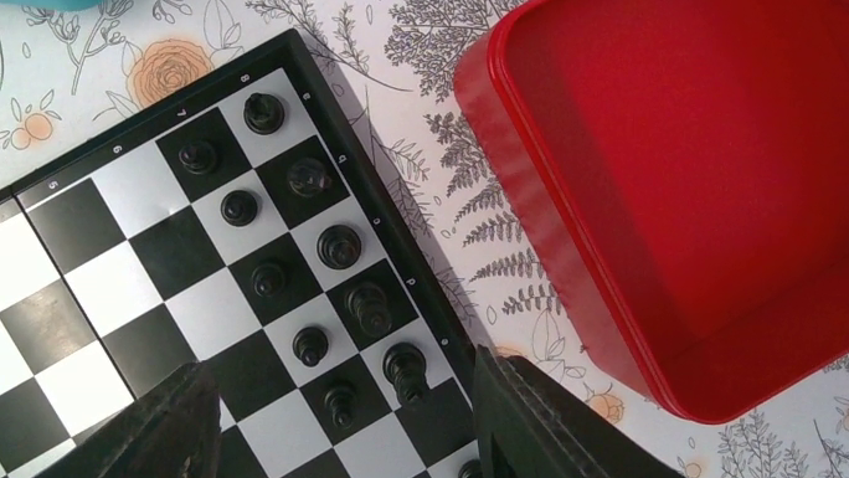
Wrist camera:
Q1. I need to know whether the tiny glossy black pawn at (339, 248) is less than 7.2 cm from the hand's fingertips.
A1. No

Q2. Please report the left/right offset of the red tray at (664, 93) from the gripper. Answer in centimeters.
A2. 14.9 right

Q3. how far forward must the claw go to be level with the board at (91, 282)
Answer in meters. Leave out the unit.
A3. 0.119

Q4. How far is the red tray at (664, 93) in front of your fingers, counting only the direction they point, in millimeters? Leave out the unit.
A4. 190

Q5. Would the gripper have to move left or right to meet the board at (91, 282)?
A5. left

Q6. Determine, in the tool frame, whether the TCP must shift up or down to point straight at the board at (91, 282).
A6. down

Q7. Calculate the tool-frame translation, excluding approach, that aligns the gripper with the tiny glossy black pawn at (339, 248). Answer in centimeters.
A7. 0.8 left, 4.0 down

